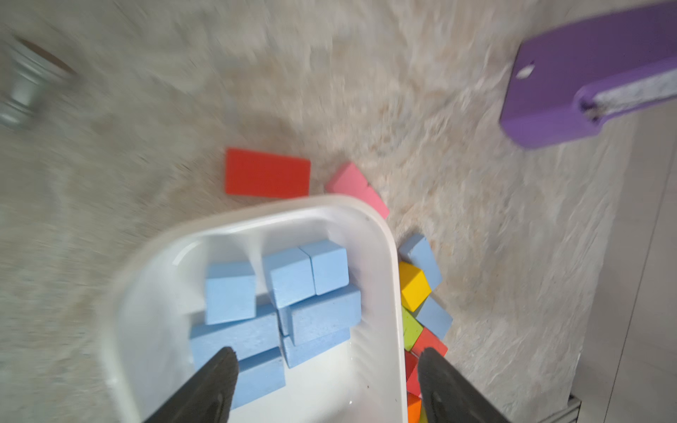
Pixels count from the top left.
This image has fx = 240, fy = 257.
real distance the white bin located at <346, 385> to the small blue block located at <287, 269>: 15.4 cm
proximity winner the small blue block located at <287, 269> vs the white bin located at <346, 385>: the small blue block
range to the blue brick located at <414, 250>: 23.4 cm
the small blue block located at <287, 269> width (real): 3.2 cm
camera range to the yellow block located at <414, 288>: 22.5 cm
